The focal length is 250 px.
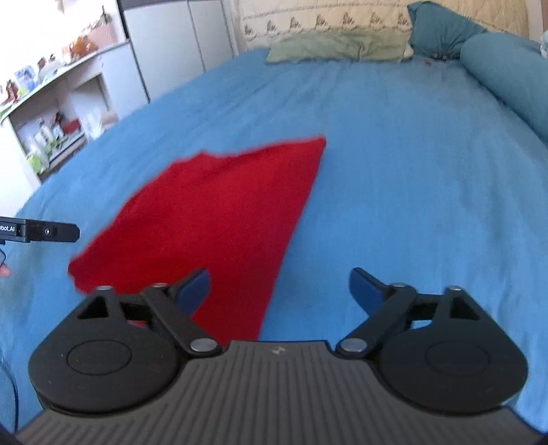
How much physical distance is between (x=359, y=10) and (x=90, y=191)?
58.11 inches

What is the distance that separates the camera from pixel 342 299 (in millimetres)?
195

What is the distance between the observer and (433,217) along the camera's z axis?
246 millimetres

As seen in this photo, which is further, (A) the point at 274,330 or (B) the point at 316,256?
(B) the point at 316,256

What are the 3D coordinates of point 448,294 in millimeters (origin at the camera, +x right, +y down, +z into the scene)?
(63, 27, 77)

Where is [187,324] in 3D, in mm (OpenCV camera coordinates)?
(-27, 31, 69)

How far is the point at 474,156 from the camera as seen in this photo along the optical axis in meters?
0.319

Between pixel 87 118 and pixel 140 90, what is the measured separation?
34.1 centimetres

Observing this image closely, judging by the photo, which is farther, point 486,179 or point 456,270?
point 486,179

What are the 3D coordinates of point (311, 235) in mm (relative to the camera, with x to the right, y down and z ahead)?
(33, 13, 253)

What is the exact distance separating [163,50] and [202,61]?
32.3cm

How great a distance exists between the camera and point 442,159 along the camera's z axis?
32.7 cm

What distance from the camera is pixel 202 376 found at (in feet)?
0.161

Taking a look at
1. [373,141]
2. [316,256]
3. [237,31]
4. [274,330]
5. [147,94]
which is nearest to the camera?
[274,330]

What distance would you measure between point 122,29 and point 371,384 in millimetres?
1263

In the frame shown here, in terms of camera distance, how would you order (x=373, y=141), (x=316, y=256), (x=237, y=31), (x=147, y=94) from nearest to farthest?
(x=316, y=256), (x=373, y=141), (x=147, y=94), (x=237, y=31)

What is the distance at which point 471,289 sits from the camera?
0.169 metres

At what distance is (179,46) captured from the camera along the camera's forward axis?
3.404 ft

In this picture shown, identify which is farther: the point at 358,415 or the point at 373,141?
the point at 373,141

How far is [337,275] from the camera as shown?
21.4cm

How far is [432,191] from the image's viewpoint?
0.910ft

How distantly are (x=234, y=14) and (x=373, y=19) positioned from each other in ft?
3.027

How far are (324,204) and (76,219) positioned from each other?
0.417 meters
